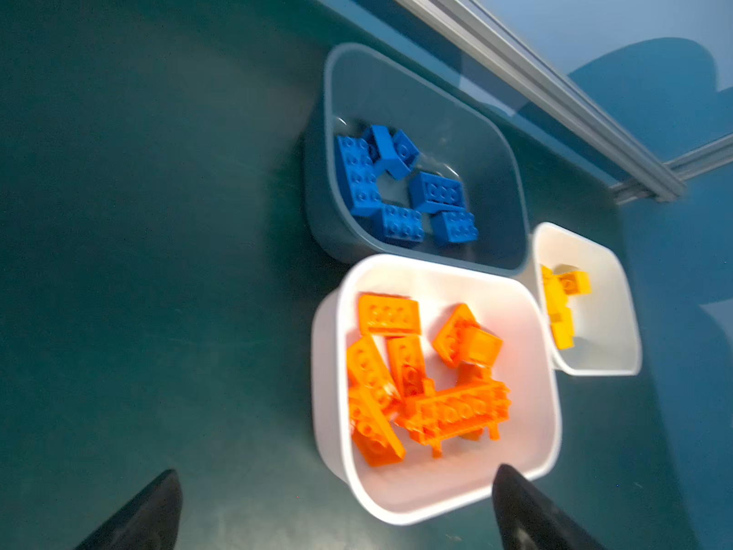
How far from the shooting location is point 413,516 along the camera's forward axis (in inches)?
7.17

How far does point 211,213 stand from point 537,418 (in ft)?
1.119

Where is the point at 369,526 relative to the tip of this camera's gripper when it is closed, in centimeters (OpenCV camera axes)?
(1.3, 12.8, 14.3)

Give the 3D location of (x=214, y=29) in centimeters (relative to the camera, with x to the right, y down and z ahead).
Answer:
(-12.7, -18.8, 26.0)

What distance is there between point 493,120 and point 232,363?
496 millimetres

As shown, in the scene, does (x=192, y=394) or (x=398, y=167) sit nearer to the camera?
(x=192, y=394)

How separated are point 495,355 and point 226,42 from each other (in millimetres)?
375

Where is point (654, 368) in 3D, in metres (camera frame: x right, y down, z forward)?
(0.580, 0.181, 0.679)

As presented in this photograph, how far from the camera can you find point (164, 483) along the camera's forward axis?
7.7cm

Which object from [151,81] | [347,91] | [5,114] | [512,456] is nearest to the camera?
[5,114]

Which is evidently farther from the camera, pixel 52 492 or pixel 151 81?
pixel 151 81

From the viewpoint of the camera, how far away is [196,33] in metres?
0.249

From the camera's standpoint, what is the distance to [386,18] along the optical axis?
0.373 meters

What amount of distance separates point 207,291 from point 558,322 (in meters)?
0.410

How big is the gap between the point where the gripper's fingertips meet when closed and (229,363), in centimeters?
14.0

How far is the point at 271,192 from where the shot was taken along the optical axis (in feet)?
0.825

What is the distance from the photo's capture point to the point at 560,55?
45.6cm

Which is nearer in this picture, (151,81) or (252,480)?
(252,480)

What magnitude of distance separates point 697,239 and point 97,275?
94.0 cm

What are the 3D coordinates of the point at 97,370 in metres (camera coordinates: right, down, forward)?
(-0.155, 0.051, 0.158)

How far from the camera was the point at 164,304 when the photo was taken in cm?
18.6

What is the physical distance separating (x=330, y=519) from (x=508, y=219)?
31.9 cm

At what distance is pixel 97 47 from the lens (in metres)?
0.204

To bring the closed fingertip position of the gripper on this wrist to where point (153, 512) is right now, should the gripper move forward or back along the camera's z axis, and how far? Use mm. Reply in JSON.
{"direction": "back", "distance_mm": 20}

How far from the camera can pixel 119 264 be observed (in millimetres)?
178

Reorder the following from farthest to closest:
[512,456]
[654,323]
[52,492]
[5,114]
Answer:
[654,323]
[512,456]
[5,114]
[52,492]

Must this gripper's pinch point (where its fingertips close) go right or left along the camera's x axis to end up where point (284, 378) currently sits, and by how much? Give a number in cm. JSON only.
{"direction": "left", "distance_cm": 5.1}
